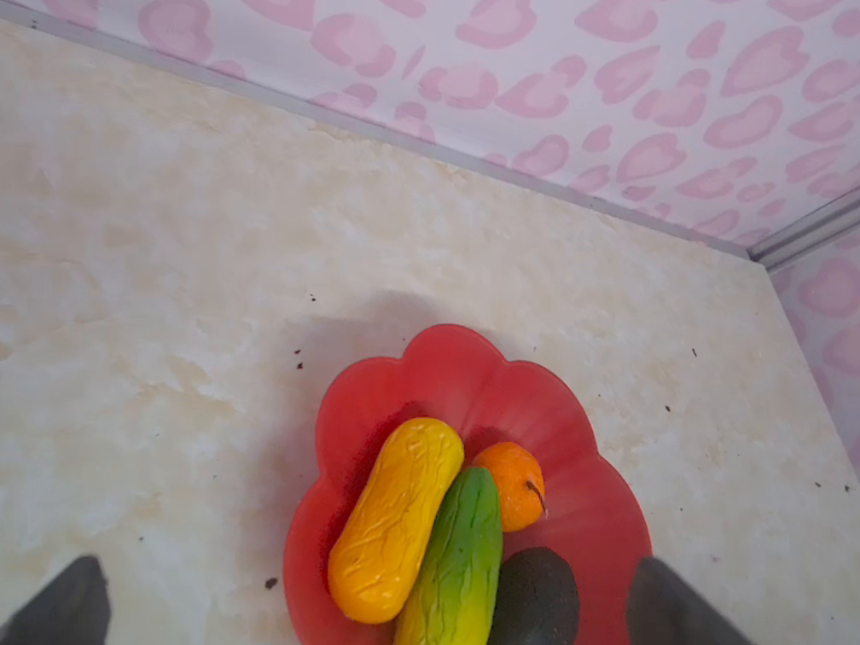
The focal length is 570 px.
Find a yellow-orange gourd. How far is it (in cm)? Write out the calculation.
Location: (374, 560)
Edge pixels: (357, 501), (429, 536)
Size in pixels = √((429 - 357)² + (536 - 501)²) = 80 px
True size ≈ 4.3 cm
Distance = focal length · true size / size in pixels = 570 · 4.3 / 80 = 30.6 cm
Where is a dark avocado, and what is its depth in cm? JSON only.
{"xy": [533, 620], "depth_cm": 32.1}
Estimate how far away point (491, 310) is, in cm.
48.5
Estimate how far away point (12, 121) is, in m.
0.37
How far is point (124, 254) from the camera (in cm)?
36.0
